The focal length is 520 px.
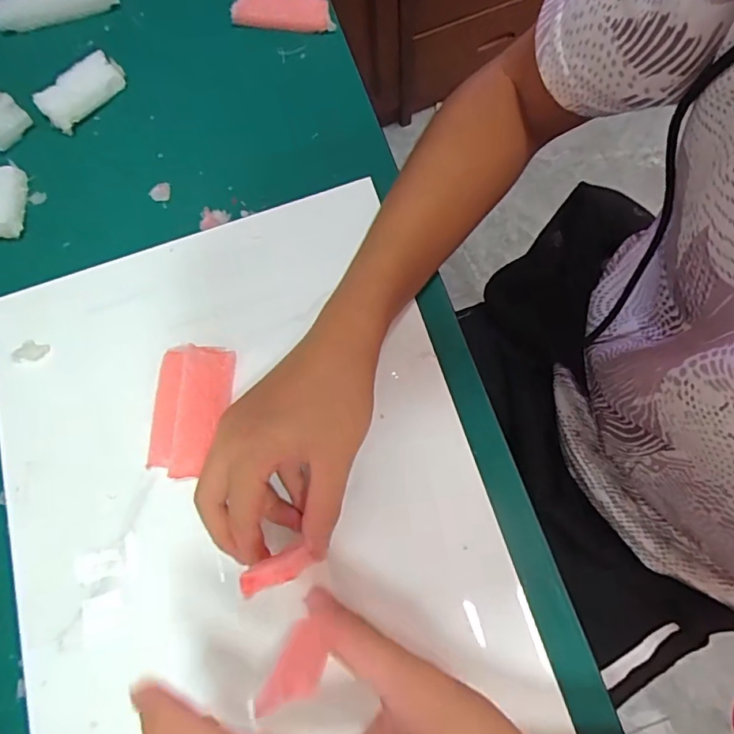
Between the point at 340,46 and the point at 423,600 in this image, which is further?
the point at 340,46

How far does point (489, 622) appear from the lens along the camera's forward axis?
311 millimetres

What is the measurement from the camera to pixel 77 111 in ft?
1.356

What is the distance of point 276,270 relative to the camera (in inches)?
14.86

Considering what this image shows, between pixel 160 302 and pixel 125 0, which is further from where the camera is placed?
pixel 125 0

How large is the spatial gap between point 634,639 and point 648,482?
0.162 meters

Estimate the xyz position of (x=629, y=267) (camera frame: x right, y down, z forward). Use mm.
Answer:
(212, -81, 420)

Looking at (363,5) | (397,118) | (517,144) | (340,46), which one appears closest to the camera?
(517,144)

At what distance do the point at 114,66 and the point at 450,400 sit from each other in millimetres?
381

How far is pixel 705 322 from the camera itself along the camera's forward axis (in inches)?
11.57

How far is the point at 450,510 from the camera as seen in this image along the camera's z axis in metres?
0.328

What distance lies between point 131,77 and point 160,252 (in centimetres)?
17.1

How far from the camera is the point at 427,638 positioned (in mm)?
308

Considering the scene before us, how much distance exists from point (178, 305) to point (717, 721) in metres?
1.091

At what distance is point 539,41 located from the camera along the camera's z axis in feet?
0.993

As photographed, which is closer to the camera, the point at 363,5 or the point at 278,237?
the point at 278,237

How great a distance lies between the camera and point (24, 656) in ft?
1.088

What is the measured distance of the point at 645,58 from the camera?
0.252m

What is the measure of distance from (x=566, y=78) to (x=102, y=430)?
0.368 metres

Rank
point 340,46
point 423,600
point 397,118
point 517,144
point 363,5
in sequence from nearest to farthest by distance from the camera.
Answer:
point 423,600 → point 517,144 → point 340,46 → point 363,5 → point 397,118

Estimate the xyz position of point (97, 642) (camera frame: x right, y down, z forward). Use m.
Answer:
(-0.161, 0.165, 0.324)

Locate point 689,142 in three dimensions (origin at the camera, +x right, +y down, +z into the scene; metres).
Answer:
(0.177, -0.123, 0.281)

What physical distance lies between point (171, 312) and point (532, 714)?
0.332 m
